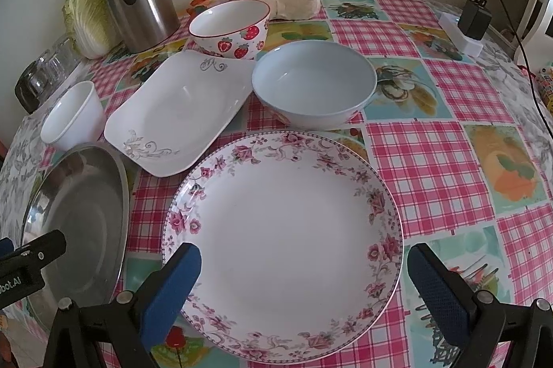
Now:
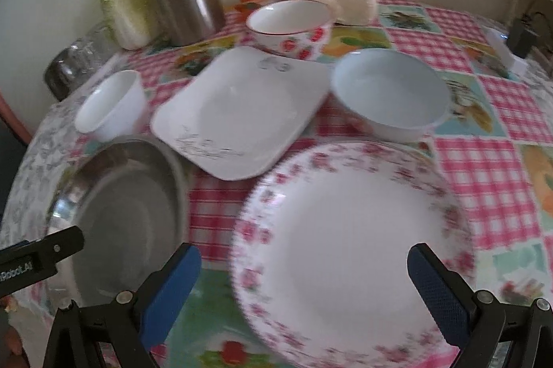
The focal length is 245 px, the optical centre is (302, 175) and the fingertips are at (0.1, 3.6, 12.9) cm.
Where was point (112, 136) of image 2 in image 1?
[73, 144]
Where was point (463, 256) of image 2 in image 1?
[389, 241]
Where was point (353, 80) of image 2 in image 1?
[275, 75]
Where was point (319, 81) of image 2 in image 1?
[248, 78]
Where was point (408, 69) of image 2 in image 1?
[334, 59]
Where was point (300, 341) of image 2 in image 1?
[226, 325]
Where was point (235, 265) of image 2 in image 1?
[165, 253]
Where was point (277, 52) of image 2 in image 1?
[215, 53]
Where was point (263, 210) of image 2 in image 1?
[190, 202]
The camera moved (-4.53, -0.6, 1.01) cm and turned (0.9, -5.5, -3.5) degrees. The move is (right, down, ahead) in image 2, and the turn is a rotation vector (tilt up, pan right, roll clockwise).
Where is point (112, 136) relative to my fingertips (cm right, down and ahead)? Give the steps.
Same point in image 1: (73, 144)
Lens distortion: too large to triangulate
Estimated depth ≈ 23.1 cm
Right of the camera ≈ -23.2 cm
Down from the camera ≈ -4.8 cm
From the fingertips = (right, down, depth) - fingertips = (-23.2, -4.8, 23.1) - (0.1, 3.6, 12.9) = (-23.3, -8.4, 10.2) cm
Is that point where the fingertips would close? no
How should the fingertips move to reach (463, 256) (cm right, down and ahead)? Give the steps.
Same point in image 1: (389, 241)
Lens distortion: too large to triangulate
Estimated depth ≈ 14.9 cm
Right of the camera ≈ 12.2 cm
Down from the camera ≈ 6.1 cm
From the fingertips = (right, down, depth) - fingertips = (12.2, 6.1, 14.9) - (0.1, 3.6, 12.9) = (12.1, 2.5, 2.0) cm
Is that point where the fingertips would close? no
